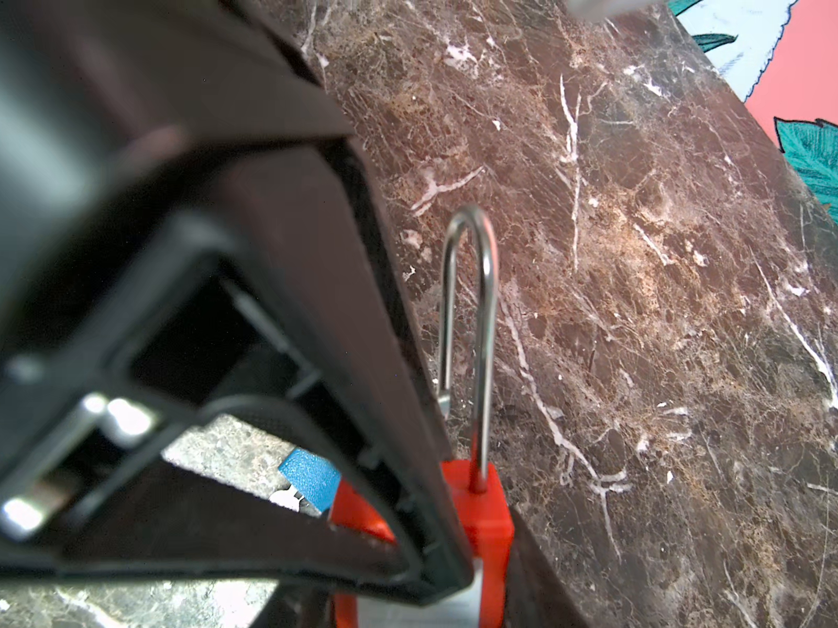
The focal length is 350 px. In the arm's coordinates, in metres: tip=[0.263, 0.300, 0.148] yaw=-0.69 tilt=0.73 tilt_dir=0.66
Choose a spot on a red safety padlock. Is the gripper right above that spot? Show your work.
Red safety padlock: pixel (473, 607)
Going straight down, the gripper lands at: (411, 527)
Gap right in the image ≈ 0.010 m
Gap up in the image ≈ -0.011 m
Image right, in the arm's axes = (cos(yaw), sin(yaw)) = (cos(-0.69), sin(-0.69)) = (0.771, -0.637)
Image up, in the arm's axes = (-sin(yaw), cos(yaw)) = (0.637, 0.771)
Move = gap right * image right + gap up * image up = 0.010 * (0.771, -0.637) + (-0.011) * (0.637, 0.771) = (0.001, -0.015) m
Goal = tip + move = (0.263, 0.300) + (0.001, -0.015) = (0.264, 0.285) m
Length of the move = sqrt(0.001^2 + (-0.015)^2) = 0.015 m
Lined up (within 0.02 m)? 0.015 < 0.02, so yes
